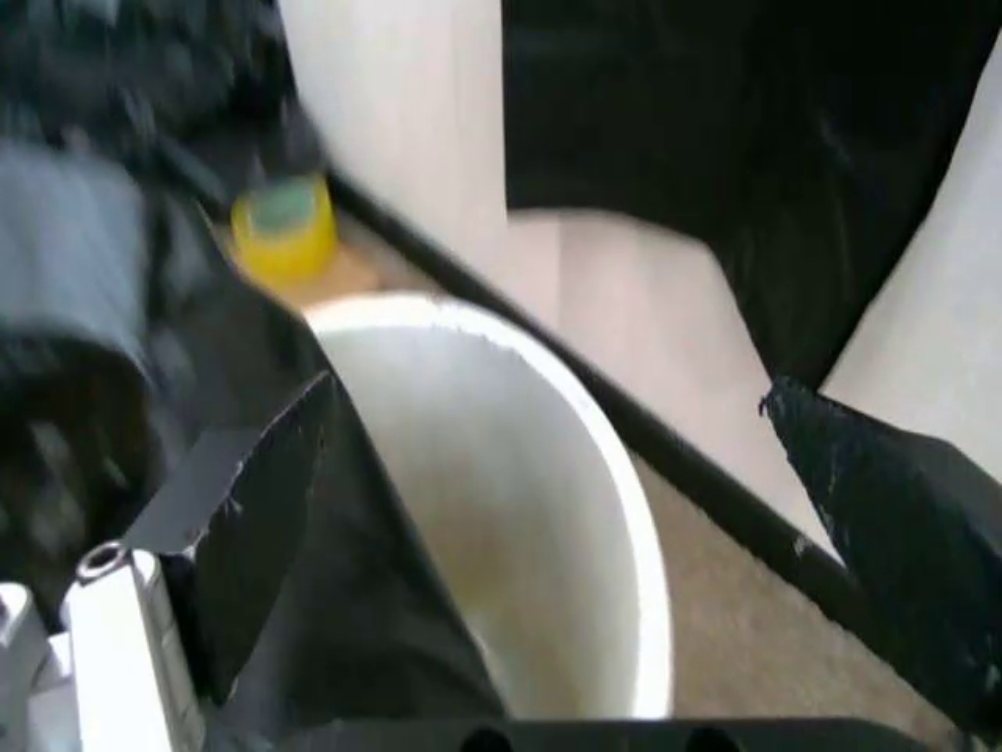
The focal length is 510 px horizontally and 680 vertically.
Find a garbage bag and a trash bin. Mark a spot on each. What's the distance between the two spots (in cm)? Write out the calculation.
Garbage bag: pixel (691, 140), depth ≈ 36.1 cm
Trash bin: pixel (509, 469), depth ≈ 32.4 cm
Gap across the image ≈ 21.5 cm
Depth gap = 36.1 - 32.4 = 3.7 cm
Total distance = √(gap across the image² + depth gap²) = √(21.5² + 3.7²) = 21.8 cm
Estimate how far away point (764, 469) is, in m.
0.459
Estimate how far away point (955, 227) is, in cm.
29.0
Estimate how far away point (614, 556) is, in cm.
24.5
